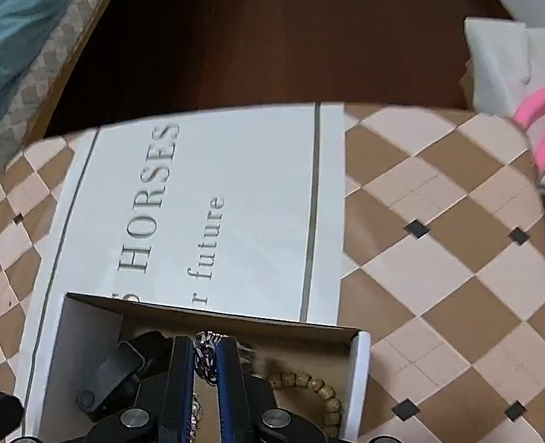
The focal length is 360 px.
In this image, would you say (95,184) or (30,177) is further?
(30,177)

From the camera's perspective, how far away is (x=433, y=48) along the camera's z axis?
0.899 metres

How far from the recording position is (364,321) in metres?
0.224

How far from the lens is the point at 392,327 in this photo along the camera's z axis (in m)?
0.219

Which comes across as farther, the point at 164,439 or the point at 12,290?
the point at 12,290

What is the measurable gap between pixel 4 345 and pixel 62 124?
3.419 ft

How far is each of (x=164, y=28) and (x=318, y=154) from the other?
1.187 m

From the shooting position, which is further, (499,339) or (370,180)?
(370,180)

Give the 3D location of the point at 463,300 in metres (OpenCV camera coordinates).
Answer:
(0.132, 0.049, 0.216)

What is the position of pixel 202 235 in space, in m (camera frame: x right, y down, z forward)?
(-0.054, 0.011, 0.271)

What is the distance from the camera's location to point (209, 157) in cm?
30.0

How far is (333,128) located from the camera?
0.288 metres

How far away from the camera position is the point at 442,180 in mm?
253

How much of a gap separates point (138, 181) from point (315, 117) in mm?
165

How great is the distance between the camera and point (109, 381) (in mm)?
182

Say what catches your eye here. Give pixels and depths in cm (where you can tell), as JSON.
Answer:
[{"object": "white printed sheet", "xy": [236, 220], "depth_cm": 27.1}, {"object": "silver chain bracelet", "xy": [206, 355]}, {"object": "black watch", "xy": [116, 372], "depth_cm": 18.6}, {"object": "open cardboard box", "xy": [357, 372], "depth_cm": 14.7}, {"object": "checkered cloth", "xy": [439, 267], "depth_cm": 22.8}, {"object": "wooden bead bracelet", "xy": [314, 386]}]

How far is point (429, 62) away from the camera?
2.890ft

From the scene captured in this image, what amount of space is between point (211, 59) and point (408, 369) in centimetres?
104.6
